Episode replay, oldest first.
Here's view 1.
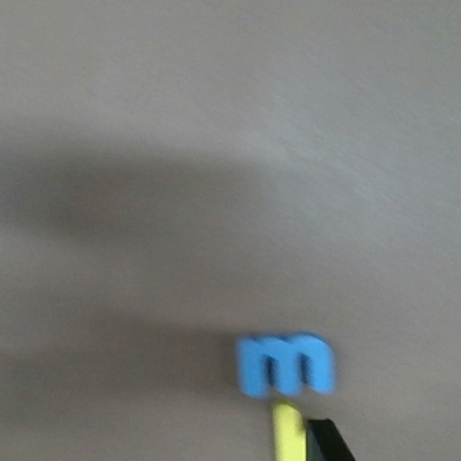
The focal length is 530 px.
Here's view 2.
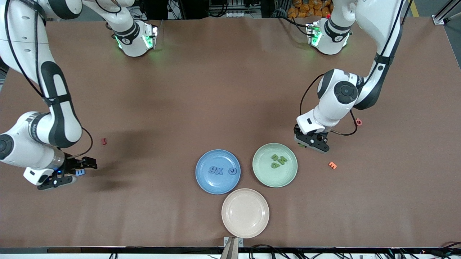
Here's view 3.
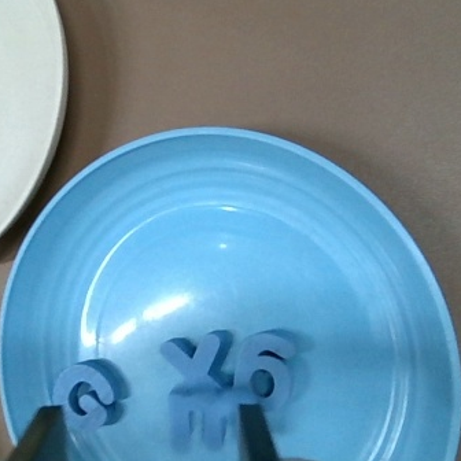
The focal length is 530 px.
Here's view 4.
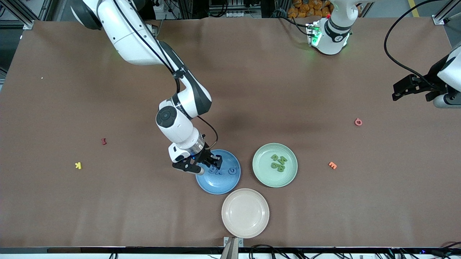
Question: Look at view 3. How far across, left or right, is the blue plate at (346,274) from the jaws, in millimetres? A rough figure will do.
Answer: right 76

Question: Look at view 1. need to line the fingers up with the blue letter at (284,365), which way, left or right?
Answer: right

